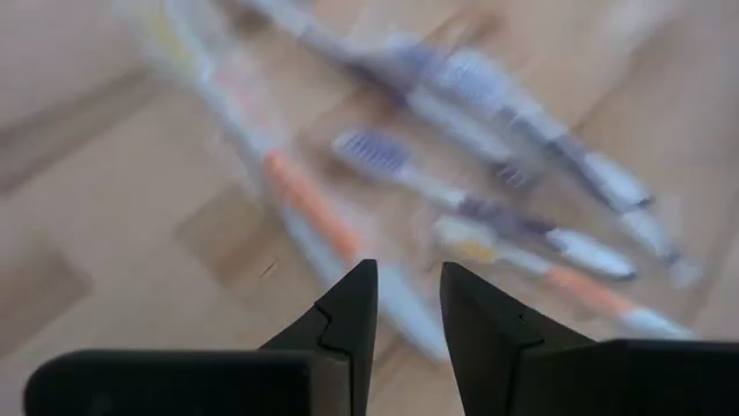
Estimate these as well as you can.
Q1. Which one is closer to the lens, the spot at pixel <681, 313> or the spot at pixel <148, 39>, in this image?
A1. The spot at pixel <148, 39>

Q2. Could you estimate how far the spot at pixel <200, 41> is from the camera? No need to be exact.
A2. About 150 millimeters

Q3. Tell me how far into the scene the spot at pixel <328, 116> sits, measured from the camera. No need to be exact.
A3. About 164 millimeters

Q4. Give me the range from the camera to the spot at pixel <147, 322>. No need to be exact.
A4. About 131 millimeters

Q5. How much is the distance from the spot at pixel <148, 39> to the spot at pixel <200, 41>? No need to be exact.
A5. About 19 millimeters

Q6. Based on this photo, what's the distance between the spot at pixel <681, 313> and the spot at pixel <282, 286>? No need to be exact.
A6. About 232 millimeters

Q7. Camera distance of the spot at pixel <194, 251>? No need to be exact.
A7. About 139 millimeters

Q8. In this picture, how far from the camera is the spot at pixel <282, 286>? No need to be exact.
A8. About 147 millimeters

